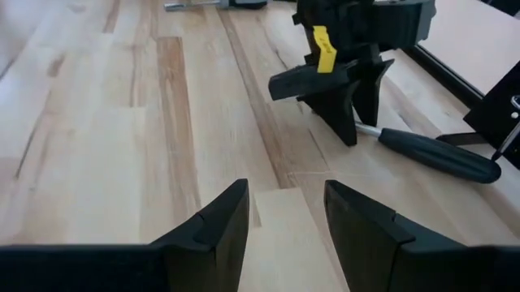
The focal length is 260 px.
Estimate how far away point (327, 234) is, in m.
0.21
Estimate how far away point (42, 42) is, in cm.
31.8
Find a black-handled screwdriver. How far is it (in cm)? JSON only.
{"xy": [448, 158], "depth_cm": 26.6}
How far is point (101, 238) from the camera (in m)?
0.18
